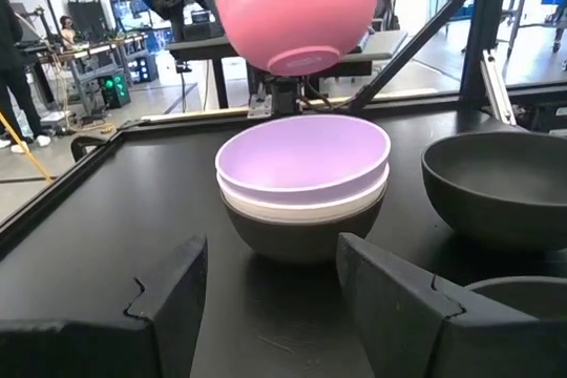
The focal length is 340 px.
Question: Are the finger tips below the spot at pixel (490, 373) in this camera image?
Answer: no

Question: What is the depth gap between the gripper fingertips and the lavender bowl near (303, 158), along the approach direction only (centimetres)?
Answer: 24.0

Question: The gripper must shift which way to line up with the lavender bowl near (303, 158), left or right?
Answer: right

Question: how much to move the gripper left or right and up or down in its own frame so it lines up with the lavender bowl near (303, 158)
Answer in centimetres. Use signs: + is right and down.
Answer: [5.1, 3.0]

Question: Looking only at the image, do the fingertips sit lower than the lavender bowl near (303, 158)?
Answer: yes

